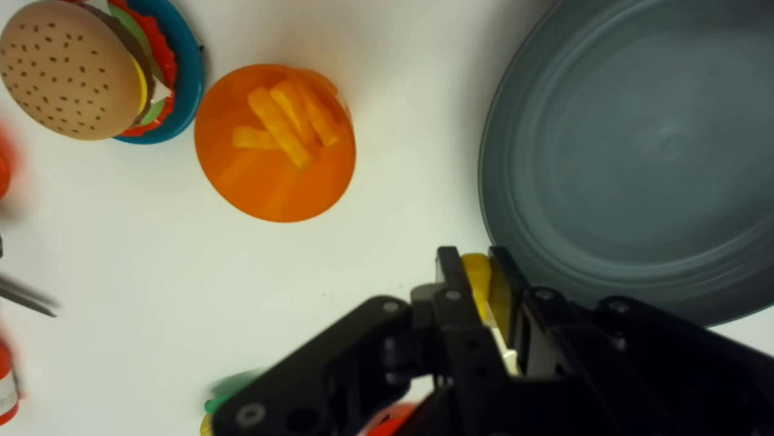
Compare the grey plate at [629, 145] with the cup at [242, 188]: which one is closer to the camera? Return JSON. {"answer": "cup"}
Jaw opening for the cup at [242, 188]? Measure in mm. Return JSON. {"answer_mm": 79}
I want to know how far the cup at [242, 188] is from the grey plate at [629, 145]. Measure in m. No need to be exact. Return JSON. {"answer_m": 0.24}
